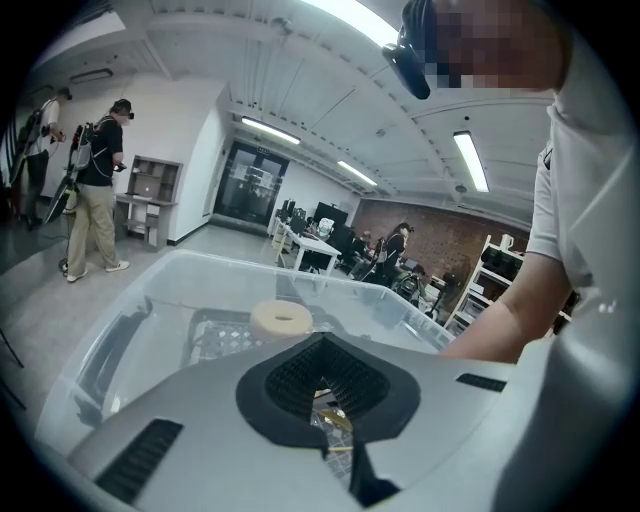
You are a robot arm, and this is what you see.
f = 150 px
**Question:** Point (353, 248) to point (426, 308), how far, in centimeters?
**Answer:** 226.8 centimeters

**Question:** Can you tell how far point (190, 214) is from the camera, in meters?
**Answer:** 2.380 meters

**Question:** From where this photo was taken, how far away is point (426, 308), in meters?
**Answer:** 2.377 meters

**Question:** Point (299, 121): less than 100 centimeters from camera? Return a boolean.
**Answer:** false

